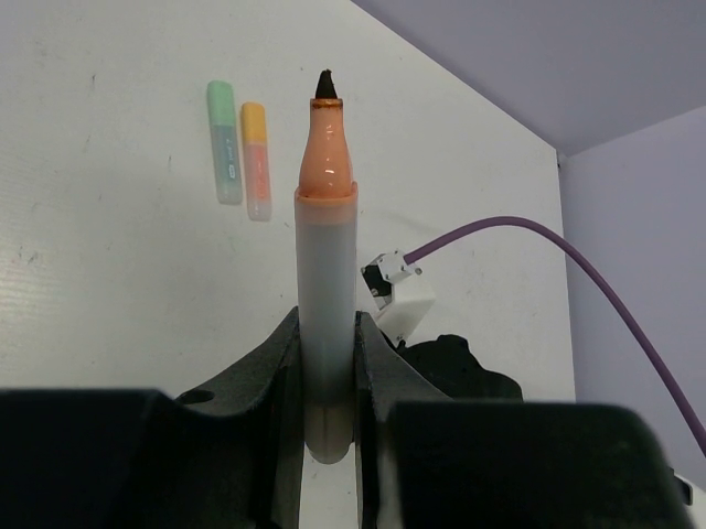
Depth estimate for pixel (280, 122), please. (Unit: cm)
About 47.0 cm.
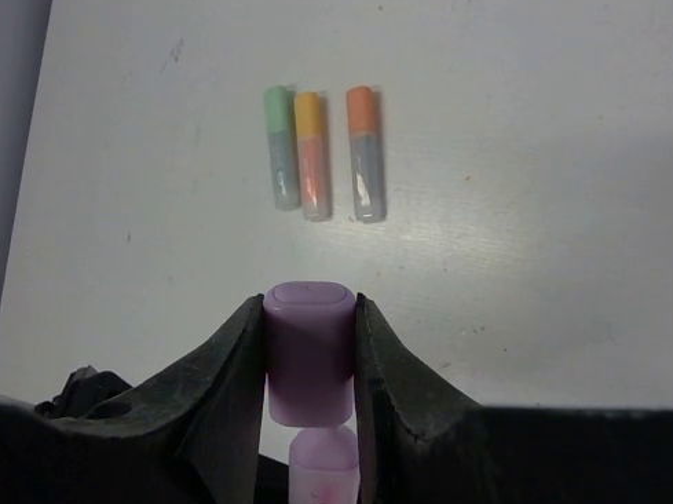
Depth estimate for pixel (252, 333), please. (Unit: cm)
About 11.8 cm.
